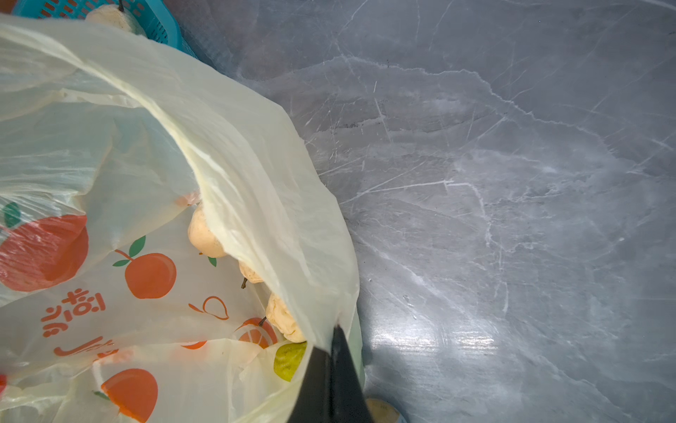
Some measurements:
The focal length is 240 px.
Of the two, the point at (520, 261) and the point at (271, 75), the one nearest the camera is the point at (520, 261).
The camera sees the point at (256, 84) at a depth of 12.6 inches.
The point at (420, 261) is at a depth of 10.0 inches.
distance from the point at (420, 261) to the point at (575, 347) is roughly 5.7 inches
Seen from the camera, of the point at (321, 73) and the point at (575, 347) the further one is the point at (321, 73).
From the point at (256, 84) to the point at (385, 129) it is 7.3 inches.
